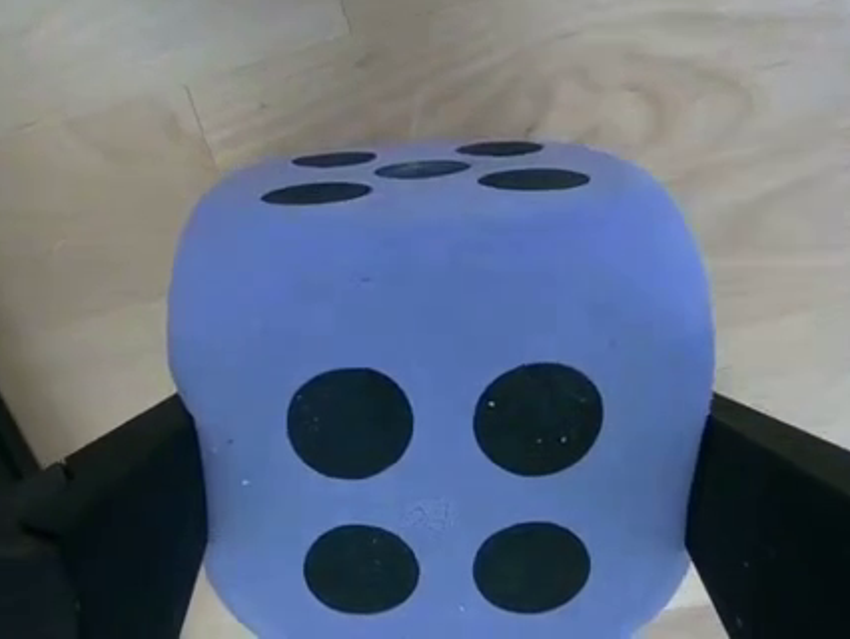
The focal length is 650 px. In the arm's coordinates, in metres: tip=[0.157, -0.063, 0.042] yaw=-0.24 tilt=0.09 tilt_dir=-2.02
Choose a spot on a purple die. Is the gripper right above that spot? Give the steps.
Purple die: pixel (439, 400)
Going straight down, the gripper lands at: (430, 398)
Gap right in the picture: about -0.001 m
Gap up in the picture: about 0.017 m
Picture right, in the arm's axes = (cos(yaw), sin(yaw)) = (cos(-0.24), sin(-0.24)) = (0.971, -0.238)
Picture up, in the arm's axes = (-sin(yaw), cos(yaw)) = (0.238, 0.971)
Move = gap right * picture right + gap up * picture up = -0.001 * (0.971, -0.238) + 0.017 * (0.238, 0.971) = (0.003, 0.017) m
Target = tip + move = (0.157, -0.063) + (0.003, 0.017) = (0.160, -0.046) m
Distance to move = sqrt(0.003^2 + 0.017^2) = 0.017 m
Lined up (within 0.02 m)? 0.017 < 0.02, so yes
